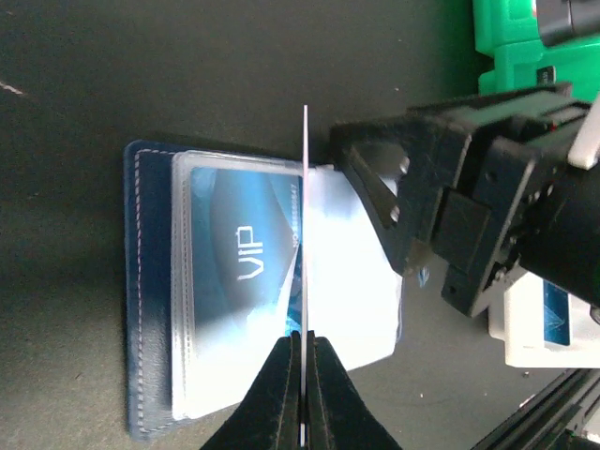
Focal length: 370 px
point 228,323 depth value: 0.139 m
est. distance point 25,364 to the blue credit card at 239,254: 0.074 m
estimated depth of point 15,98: 0.105 m
